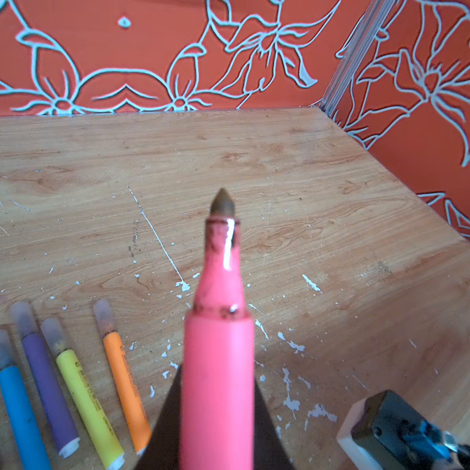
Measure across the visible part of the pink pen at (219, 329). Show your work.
Actual size ≈ 1.4 cm
Endpoints: (185, 329), (254, 330)
Size in the image = √((254 - 185)² + (330 - 329)²) = 69 px
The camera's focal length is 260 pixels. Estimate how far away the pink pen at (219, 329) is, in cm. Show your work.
Depth = focal length × actual size / size in the image = 260 × 1.4 / 69 = 5.3 cm
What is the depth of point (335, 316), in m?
0.336
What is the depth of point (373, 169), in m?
0.588
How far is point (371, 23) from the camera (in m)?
0.641
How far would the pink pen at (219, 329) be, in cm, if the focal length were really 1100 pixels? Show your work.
Depth = focal length × actual size / size in the image = 1100 × 1.4 / 69 = 22.3 cm
